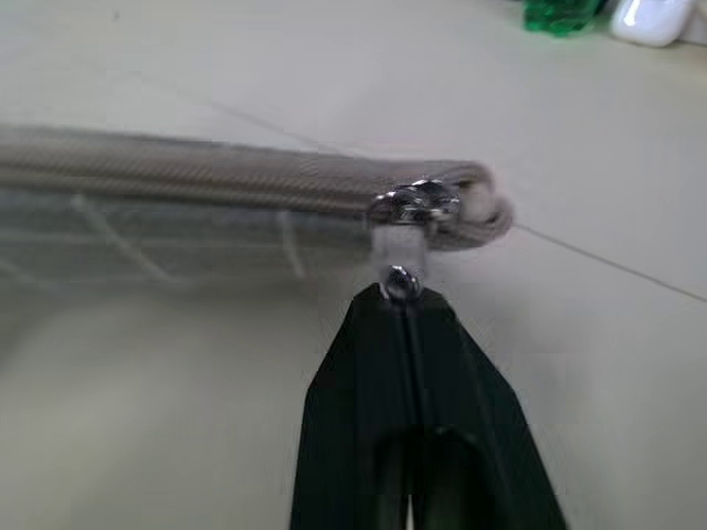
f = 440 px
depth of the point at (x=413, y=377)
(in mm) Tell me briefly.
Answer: Around 64 mm.
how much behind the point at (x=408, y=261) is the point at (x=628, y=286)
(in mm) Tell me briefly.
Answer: About 109 mm further away.
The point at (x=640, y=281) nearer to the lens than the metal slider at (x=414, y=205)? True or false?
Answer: False
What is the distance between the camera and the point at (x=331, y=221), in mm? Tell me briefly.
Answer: About 85 mm.
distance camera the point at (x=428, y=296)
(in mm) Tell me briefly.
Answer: Approximately 78 mm.
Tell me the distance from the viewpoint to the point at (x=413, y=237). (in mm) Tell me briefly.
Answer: Roughly 83 mm from the viewpoint.
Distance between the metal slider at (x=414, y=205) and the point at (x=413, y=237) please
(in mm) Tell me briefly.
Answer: Around 7 mm, point to point.
